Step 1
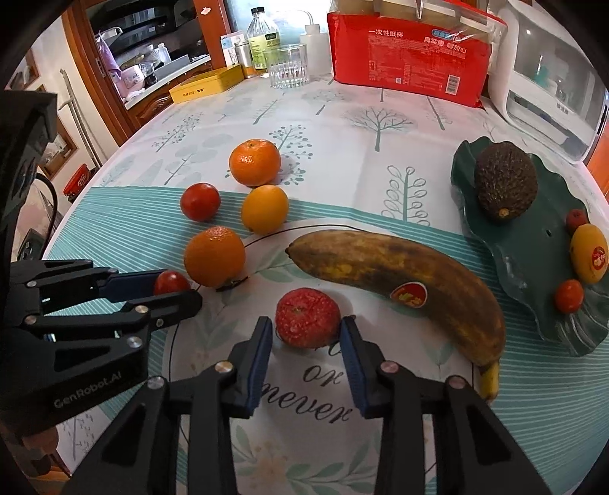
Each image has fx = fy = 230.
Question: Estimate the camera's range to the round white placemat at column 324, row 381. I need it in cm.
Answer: about 11.5 cm

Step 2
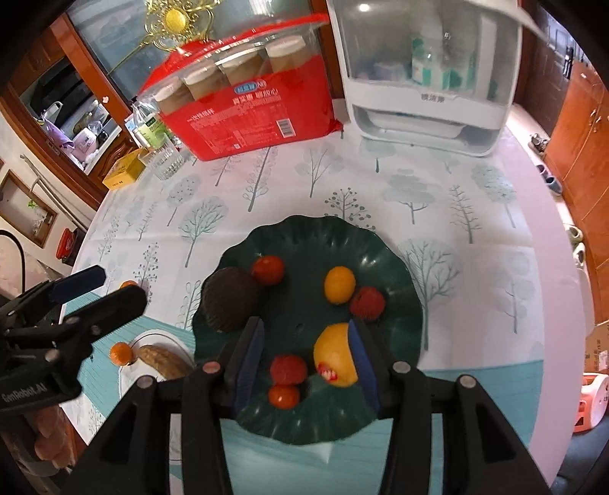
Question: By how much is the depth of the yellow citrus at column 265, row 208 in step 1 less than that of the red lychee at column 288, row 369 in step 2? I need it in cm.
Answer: 4.1 cm

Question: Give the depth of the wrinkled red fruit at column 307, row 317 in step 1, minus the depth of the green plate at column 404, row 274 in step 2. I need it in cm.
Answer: -10.4 cm

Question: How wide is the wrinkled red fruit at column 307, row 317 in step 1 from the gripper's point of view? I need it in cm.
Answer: about 3.3 cm

